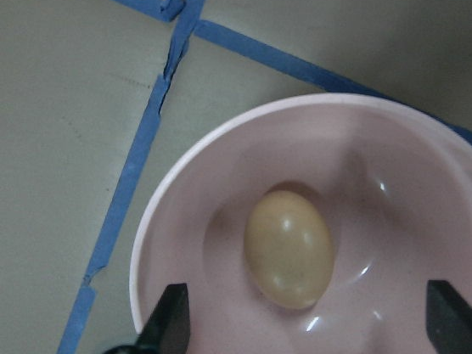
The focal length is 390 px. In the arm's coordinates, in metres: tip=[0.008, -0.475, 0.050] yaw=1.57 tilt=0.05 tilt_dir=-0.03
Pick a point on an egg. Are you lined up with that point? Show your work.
Egg: pixel (287, 239)
Going straight down, the gripper lands at: (300, 268)
Gap right in the image ≈ -0.006 m
Gap up in the image ≈ 0.013 m
Image right, in the arm's axes = (cos(yaw), sin(yaw)) = (cos(1.57), sin(1.57)) = (0.001, 1.000)
Image up, in the arm's axes = (-sin(yaw), cos(yaw)) = (-1.000, 0.001)
Move = gap right × image right + gap up × image up = -0.006 × (0.001, 1.000) + 0.013 × (-1.000, 0.001) = (-0.013, -0.006) m
Target = tip + move = (0.008, -0.475) + (-0.013, -0.006) = (-0.005, -0.481) m
Length of the move = √((-0.013)² + (-0.006)²) = 0.014 m
Lined up (within 0.02 m)? 0.014 < 0.02, so yes
